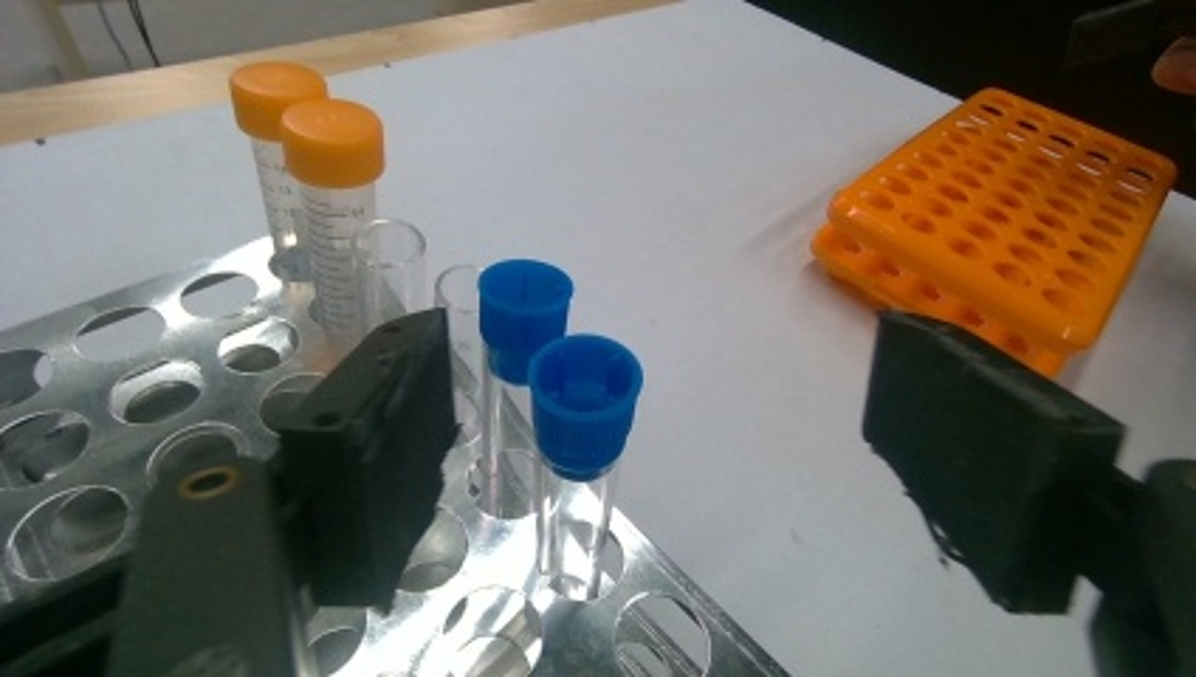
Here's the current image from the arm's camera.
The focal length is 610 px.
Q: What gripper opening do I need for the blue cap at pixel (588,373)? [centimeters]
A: about 1.2 cm
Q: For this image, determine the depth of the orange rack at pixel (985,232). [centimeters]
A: about 29.8 cm
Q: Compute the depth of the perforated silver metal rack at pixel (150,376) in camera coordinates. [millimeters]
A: about 144 mm
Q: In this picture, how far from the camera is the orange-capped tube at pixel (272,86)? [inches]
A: about 5.5 in
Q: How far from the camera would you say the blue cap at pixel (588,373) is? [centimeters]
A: about 7.7 cm
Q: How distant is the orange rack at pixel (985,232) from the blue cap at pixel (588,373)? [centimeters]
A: about 29.7 cm
